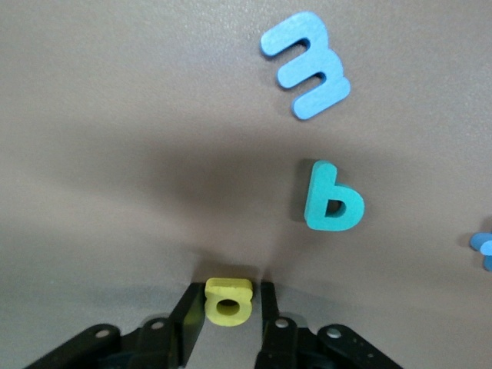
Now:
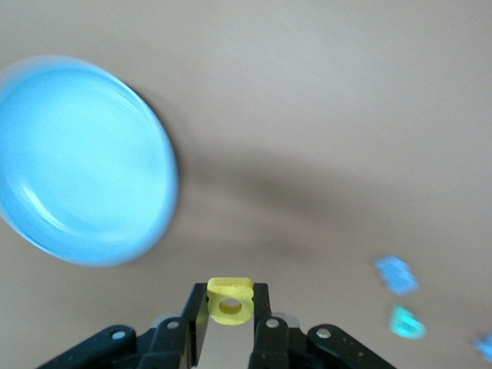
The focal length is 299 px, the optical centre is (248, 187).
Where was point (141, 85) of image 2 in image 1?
out of view
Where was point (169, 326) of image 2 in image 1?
on the gripper
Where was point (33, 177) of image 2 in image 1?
out of view
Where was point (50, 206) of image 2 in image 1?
out of view
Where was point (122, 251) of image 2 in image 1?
out of view
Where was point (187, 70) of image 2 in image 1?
out of view
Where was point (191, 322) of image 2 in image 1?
on the gripper
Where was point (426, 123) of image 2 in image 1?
out of view
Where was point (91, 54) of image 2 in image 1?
out of view
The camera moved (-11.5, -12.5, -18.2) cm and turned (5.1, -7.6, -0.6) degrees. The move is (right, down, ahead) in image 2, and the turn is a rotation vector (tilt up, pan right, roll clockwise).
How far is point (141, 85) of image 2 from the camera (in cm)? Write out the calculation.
Same point in image 1: out of view, so can't triangulate
Estimated depth: about 28.5 cm
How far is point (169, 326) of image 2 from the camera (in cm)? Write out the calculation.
Same point in image 1: it moves with the camera, so can't triangulate
Estimated depth: about 11.6 cm
